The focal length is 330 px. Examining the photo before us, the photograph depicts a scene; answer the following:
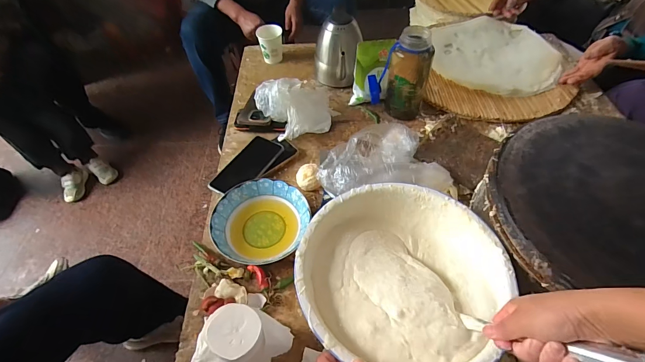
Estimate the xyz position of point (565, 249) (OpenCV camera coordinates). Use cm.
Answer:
(30.6, 8.7, 41.9)

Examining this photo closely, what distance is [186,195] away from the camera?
125.9 cm

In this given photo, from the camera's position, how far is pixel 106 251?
43.52 inches

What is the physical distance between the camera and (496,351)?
0.387 m

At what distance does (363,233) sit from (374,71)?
411 mm

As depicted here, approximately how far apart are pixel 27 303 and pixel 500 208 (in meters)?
0.773

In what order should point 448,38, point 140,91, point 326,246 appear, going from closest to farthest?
point 326,246 → point 448,38 → point 140,91

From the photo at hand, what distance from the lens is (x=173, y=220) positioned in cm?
118.4

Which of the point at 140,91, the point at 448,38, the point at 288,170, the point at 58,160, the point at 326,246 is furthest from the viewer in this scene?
the point at 140,91

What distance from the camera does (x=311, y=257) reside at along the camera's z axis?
49.3 centimetres

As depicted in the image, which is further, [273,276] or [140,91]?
[140,91]

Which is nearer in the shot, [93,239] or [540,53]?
[540,53]

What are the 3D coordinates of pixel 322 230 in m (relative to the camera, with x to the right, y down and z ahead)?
(0.000, 0.077, 0.515)

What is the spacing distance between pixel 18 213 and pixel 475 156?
5.019 ft

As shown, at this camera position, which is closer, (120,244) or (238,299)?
(238,299)

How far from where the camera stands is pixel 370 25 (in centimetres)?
226.8

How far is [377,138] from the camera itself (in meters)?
0.703

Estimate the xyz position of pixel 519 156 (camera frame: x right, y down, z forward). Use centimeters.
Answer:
(30.8, -3.9, 52.0)

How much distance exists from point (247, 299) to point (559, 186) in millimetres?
496

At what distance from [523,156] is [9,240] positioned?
1527mm

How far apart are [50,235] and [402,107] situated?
126.7 cm

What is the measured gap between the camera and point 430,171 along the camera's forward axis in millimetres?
637

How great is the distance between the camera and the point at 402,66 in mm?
675
